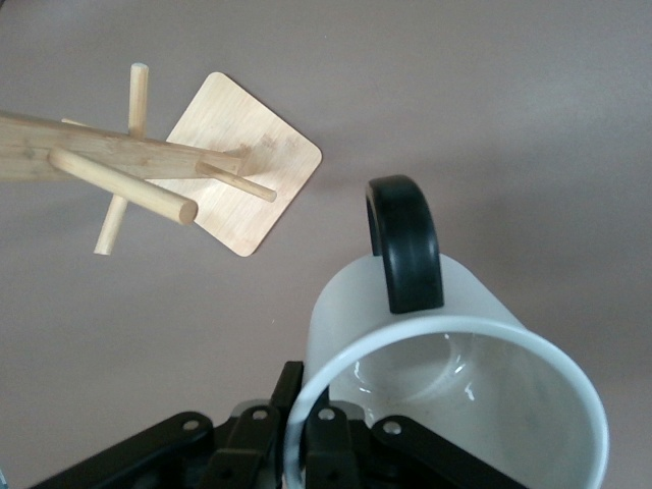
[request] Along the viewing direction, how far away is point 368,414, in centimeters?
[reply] The depth is 19.0 centimeters.
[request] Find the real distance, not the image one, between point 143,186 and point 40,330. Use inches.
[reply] I get 19.9 inches.
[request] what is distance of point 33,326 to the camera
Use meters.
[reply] It's 0.526 meters away.
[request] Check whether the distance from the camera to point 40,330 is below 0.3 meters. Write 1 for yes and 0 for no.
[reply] 0
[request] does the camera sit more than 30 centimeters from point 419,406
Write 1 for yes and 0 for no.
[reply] 0
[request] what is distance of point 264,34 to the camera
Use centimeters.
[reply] About 44.5 centimeters.
